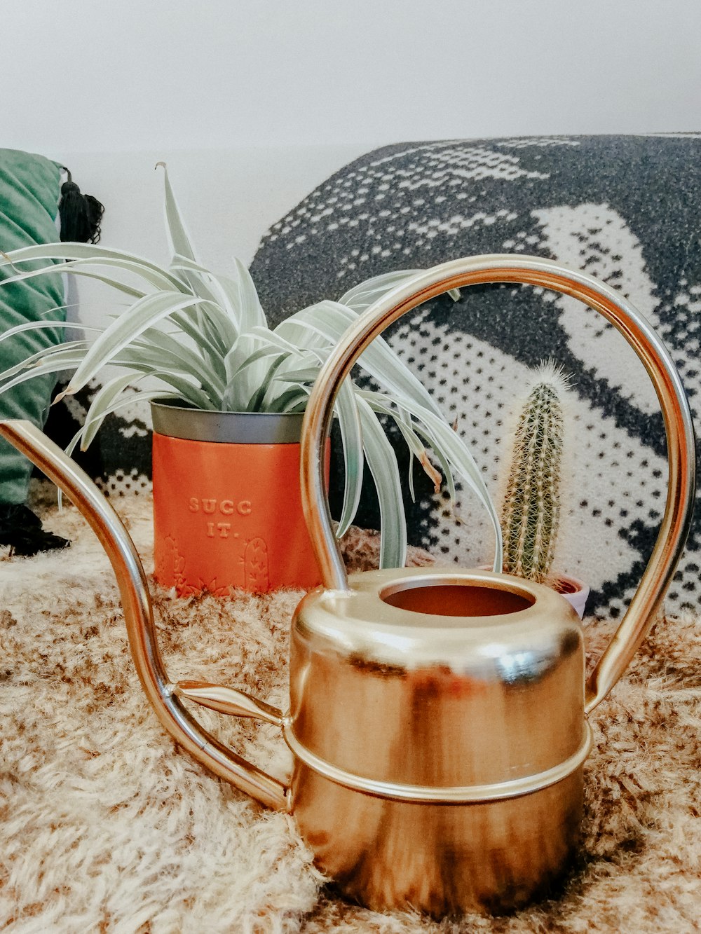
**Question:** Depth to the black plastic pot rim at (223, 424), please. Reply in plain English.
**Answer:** In camera coordinates, the black plastic pot rim at (223, 424) has a depth of 58.2 centimeters.

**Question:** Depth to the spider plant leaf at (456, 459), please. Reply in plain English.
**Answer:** In camera coordinates, the spider plant leaf at (456, 459) has a depth of 57.3 centimeters.

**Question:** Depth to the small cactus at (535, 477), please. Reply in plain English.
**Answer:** In camera coordinates, the small cactus at (535, 477) has a depth of 61.2 centimeters.

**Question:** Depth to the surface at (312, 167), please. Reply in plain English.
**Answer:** In camera coordinates, the surface at (312, 167) has a depth of 79.2 centimeters.

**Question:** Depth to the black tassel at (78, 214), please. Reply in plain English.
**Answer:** In camera coordinates, the black tassel at (78, 214) has a depth of 81.5 centimeters.

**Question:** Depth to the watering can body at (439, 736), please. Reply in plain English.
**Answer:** In camera coordinates, the watering can body at (439, 736) has a depth of 35.4 centimeters.

